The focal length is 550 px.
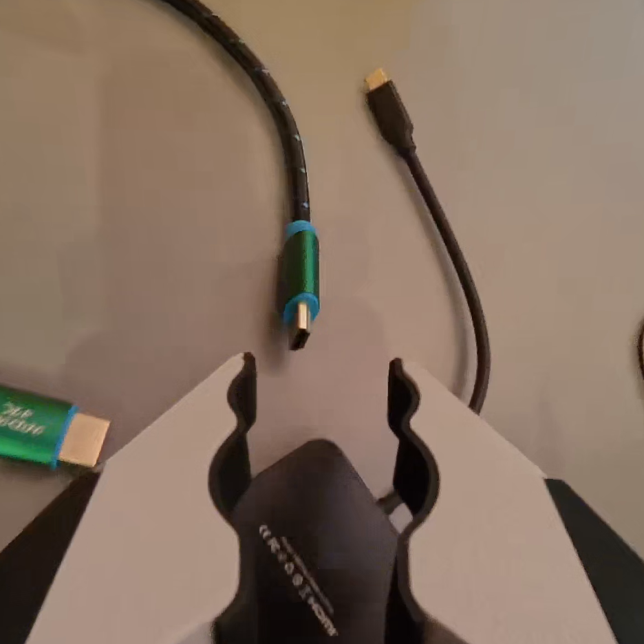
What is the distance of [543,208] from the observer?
0.24 m

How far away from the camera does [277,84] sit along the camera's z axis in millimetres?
229

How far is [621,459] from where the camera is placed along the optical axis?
0.671 feet

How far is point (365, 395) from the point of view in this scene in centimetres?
18.7

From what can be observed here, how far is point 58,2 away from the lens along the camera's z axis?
0.708 feet

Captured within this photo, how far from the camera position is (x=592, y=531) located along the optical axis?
78 millimetres

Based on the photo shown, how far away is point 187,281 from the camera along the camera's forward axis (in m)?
0.19

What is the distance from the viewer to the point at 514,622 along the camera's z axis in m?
0.06
